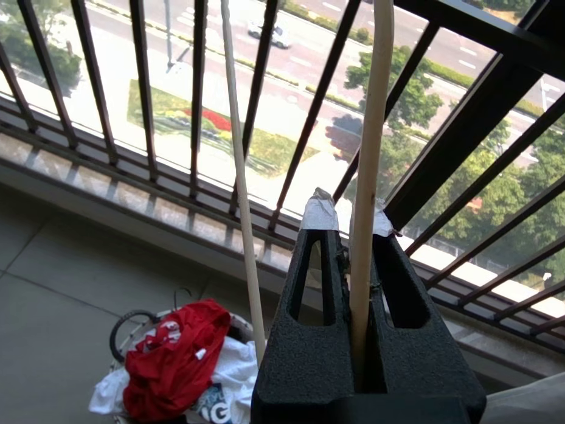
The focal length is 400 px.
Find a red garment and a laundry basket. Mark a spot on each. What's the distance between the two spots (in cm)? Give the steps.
Red garment: at (165, 368), depth ≈ 83.6 cm
Laundry basket: at (241, 330), depth ≈ 102.7 cm
Difference in the image plane ≈ 13.1 cm
Depth difference = 102.7 − 83.6 = 19.1 cm
Straight-line distance = √(difference in the image plane² + depth difference²) = √(13.1² + 19.1²) = 23.2 cm
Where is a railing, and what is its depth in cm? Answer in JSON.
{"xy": [492, 297], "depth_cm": 122.0}
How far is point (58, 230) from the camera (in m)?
1.33
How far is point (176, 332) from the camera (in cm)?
88.1
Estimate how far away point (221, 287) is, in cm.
137.2
